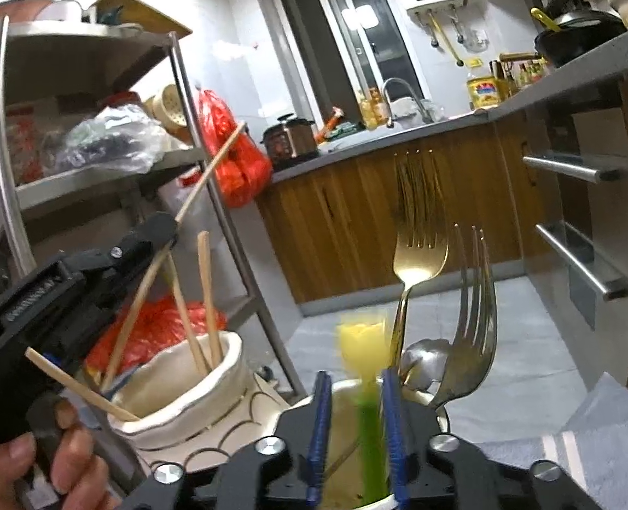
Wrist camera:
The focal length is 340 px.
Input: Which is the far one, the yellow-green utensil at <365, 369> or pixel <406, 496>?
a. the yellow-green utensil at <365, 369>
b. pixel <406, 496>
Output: a
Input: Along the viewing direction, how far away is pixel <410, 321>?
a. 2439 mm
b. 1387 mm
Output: b
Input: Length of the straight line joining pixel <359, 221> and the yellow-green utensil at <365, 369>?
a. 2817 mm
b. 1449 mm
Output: b
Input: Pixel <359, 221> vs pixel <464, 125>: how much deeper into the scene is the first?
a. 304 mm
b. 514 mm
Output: a
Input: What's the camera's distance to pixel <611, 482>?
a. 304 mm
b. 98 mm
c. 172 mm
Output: b
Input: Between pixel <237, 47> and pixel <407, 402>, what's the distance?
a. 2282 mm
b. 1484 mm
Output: a
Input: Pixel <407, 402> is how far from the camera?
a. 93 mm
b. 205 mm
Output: a
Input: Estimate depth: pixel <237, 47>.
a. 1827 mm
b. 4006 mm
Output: a
